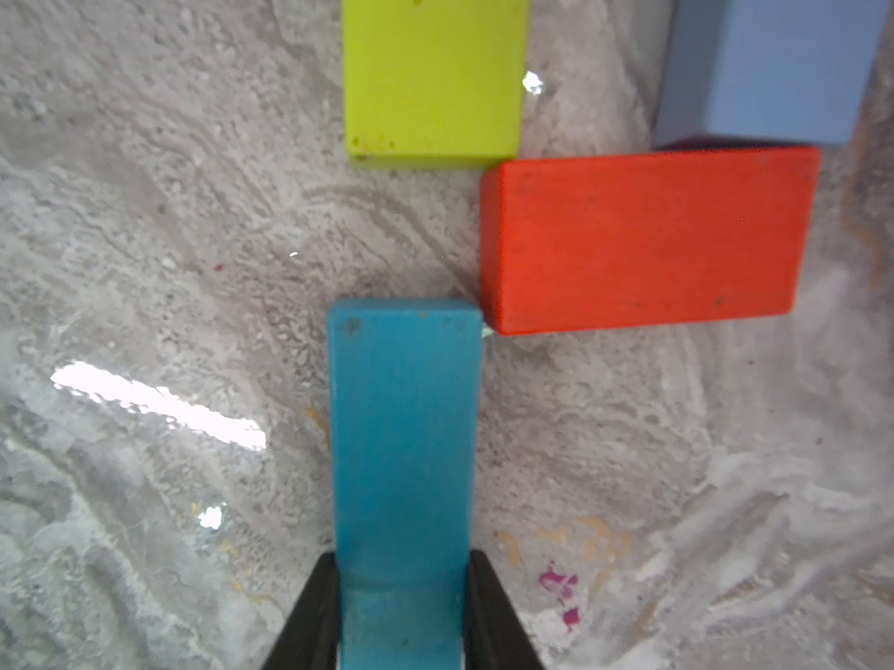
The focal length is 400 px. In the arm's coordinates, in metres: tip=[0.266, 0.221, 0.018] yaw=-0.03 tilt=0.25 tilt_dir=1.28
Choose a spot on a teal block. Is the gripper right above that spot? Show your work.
Teal block: pixel (403, 344)
Spot straight below the gripper: (399, 576)
Gap right in the picture: about 0.000 m
Gap up in the picture: about 0.054 m
Picture right, in the arm's axes = (cos(yaw), sin(yaw)) = (cos(-0.03), sin(-0.03)) = (1.000, -0.030)
Picture up, in the arm's axes = (-sin(yaw), cos(yaw)) = (0.030, 1.000)
Move = gap right * picture right + gap up * picture up = 0.000 * (1.000, -0.030) + 0.054 * (0.030, 1.000) = (0.002, 0.054) m
Goal = tip + move = (0.266, 0.221) + (0.002, 0.054) = (0.268, 0.275) m
Distance to move = sqrt(0.002^2 + 0.054^2) = 0.054 m
Lined up (within 0.02 m)? 0.054 >= 0.02, so no
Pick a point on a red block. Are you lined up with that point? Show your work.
Red block: pixel (655, 238)
Spot straight below the gripper: (399, 576)
Gap right in the picture: about 0.047 m
Gap up in the picture: about 0.072 m
Picture right, in the arm's axes = (cos(yaw), sin(yaw)) = (cos(-0.03), sin(-0.03)) = (1.000, -0.030)
Picture up, in the arm's axes = (-sin(yaw), cos(yaw)) = (0.030, 1.000)
Move = gap right * picture right + gap up * picture up = 0.047 * (1.000, -0.030) + 0.072 * (0.030, 1.000) = (0.049, 0.071) m
Goal = tip + move = (0.266, 0.221) + (0.049, 0.071) = (0.315, 0.292) m
Distance to move = sqrt(0.049^2 + 0.071^2) = 0.086 m
Lined up (within 0.02 m)? 0.086 >= 0.02, so no
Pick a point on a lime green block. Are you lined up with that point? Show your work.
Lime green block: pixel (434, 55)
Spot straight below the gripper: (399, 576)
Gap right in the picture: about 0.005 m
Gap up in the picture: about 0.099 m
Picture right, in the arm's axes = (cos(yaw), sin(yaw)) = (cos(-0.03), sin(-0.03)) = (1.000, -0.030)
Picture up, in the arm's axes = (-sin(yaw), cos(yaw)) = (0.030, 1.000)
Move = gap right * picture right + gap up * picture up = 0.005 * (1.000, -0.030) + 0.099 * (0.030, 1.000) = (0.008, 0.099) m
Goal = tip + move = (0.266, 0.221) + (0.008, 0.099) = (0.274, 0.320) m
Distance to move = sqrt(0.008^2 + 0.099^2) = 0.099 m
Lined up (within 0.02 m)? 0.099 >= 0.02, so no
